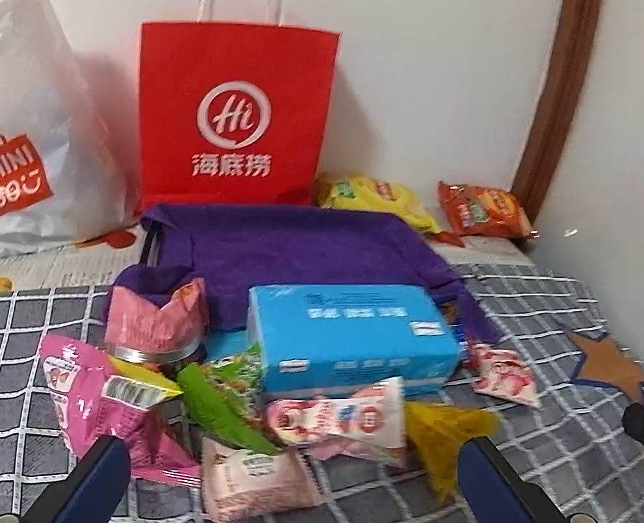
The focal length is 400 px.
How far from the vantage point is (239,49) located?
0.41 m

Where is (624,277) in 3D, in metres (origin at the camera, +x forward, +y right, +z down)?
(0.538, 0.514, 0.003)

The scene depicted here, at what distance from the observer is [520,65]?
61.3 centimetres

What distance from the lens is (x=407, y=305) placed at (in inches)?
12.64

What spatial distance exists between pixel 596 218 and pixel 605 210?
2.5cm

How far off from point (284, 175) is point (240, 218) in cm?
8.0

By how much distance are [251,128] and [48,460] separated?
16.15 inches

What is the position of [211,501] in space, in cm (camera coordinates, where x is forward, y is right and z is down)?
(18.7, -6.1, 13.2)

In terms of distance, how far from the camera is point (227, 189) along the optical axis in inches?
19.60

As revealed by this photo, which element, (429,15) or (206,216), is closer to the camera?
(206,216)

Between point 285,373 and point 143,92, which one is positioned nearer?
point 285,373

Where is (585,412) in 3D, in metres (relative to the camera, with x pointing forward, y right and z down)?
(0.317, 0.269, 0.137)

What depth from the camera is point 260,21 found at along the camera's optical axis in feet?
1.57

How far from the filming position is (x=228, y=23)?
1.266 ft

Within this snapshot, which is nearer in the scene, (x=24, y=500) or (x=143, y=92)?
(x=24, y=500)

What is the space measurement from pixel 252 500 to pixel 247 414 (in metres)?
0.05

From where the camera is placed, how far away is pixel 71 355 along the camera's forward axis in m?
0.21

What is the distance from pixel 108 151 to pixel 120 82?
0.12m

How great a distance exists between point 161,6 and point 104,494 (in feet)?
1.83

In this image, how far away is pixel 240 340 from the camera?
335mm

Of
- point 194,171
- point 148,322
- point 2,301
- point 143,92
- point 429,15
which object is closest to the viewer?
point 148,322

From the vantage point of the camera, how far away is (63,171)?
0.38m

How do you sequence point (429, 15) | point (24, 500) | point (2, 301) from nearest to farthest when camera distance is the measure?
point (24, 500) < point (2, 301) < point (429, 15)
